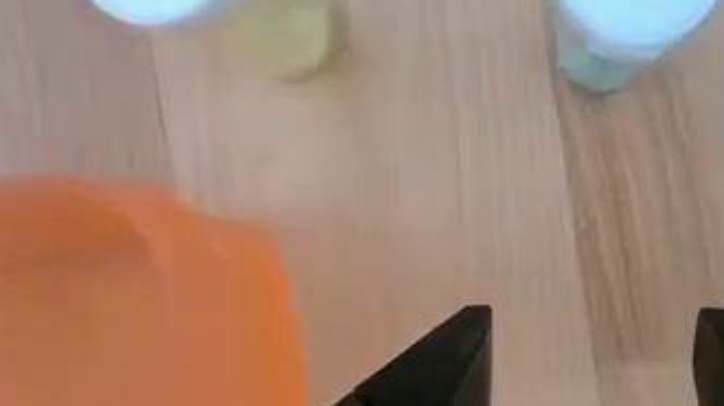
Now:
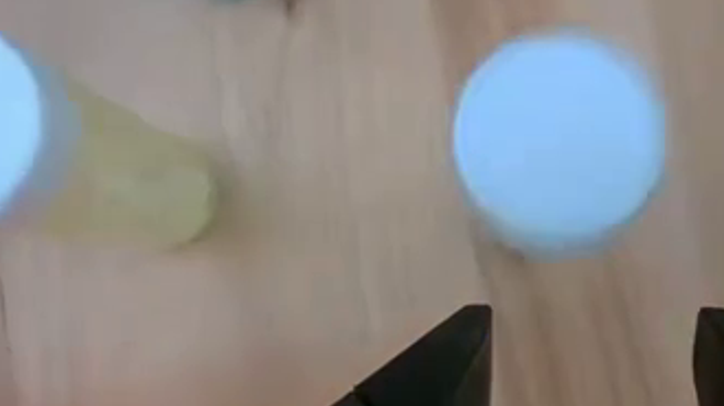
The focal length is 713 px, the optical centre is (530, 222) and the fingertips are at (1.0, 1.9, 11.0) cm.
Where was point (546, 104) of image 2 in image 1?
out of view
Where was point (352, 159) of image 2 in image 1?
[448, 6]
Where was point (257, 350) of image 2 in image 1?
[366, 174]
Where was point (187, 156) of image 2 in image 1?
out of view
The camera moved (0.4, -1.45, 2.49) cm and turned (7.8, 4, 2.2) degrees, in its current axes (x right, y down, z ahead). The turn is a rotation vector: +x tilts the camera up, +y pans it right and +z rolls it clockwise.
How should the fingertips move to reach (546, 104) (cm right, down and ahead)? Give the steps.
In image 1: out of view, so can't triangulate
Depth ≈ 8.9 cm
Right of the camera = (x − centre x) × depth / focal length = (546 − 530) × 8.9 / 713 = 0.2 cm
Down from the camera = (y − centre y) × depth / focal length = (104 − 222) × 8.9 / 713 = -1.5 cm
From the fingertips = (right, down, depth) − fingertips = (0.2, -1.5, 8.9) − (1.0, 1.9, 11.0) = (-0.8, -3.4, -2.1) cm
Is that point where the fingertips would close? no
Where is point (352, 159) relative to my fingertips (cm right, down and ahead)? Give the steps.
In image 1: (448, 6)
Lens distortion: small
Without the rotation = (448, 6) rotated by (-7.8, -4, -2.2) degrees = (394, 111)
Disparity in y = 111 − 159 = -48 px
Pixels from centre = 111 − 222 = -111 px
Depth = (focal length × move down − pixels from centre × move ahead) / disparity = (713 × (-1.45) − (-111) × 2.49) / (-48) = (-1033.85 − (-276.39)) / (-48) = -757.46 / (-48) = 15.8 cm
Right of the camera = (x − centre x) × depth / focal length = (352 − 530) × 15.8 / 713 = -3.9 cm
Down from the camera = (y − centre y) × depth / focal length = (159 − 222) × 15.8 / 713 = -1.4 cm
From the fingertips = (right, down, depth) − fingertips = (-3.9, -1.4, 15.8) − (1.0, 1.9, 11.0) = (-4.9, -3.3, 4.8) cm
Is that point where the fingertips would close? no
